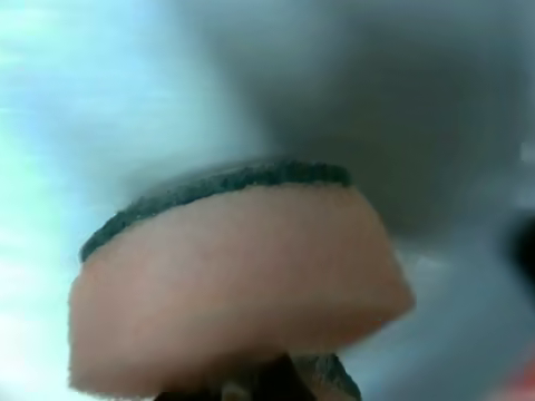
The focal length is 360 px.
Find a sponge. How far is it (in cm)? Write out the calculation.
Position in the image: (242, 274)
Opposite edges: (241, 371), (243, 168)
Size in pixels = sqrt((243 - 241)^2 + (371 - 168)^2) = 203 px
True size ≈ 4.8 cm
Distance = focal length * true size / size in pixels = 360 * 4.8 / 203 = 8.5 cm
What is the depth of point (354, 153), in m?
0.091
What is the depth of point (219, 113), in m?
0.079
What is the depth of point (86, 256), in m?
0.088
